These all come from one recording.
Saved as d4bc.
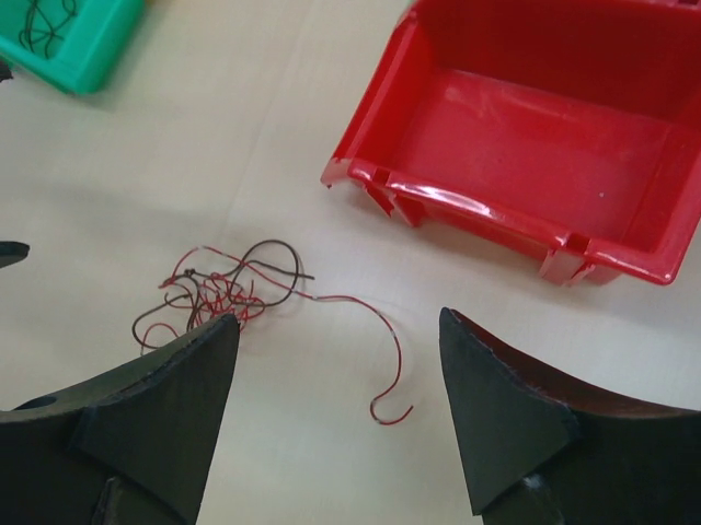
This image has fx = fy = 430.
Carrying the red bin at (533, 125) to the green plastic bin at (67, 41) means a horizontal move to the left in the frame.
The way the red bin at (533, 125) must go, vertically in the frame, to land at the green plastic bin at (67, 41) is up.
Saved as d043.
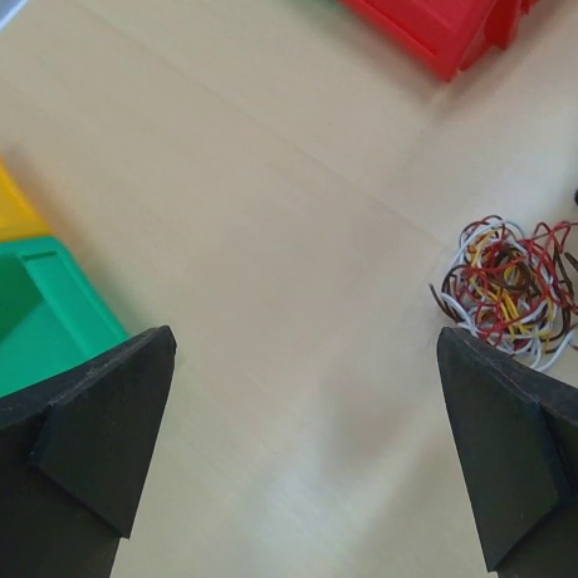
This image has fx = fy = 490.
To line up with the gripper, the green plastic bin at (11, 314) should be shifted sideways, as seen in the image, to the right.
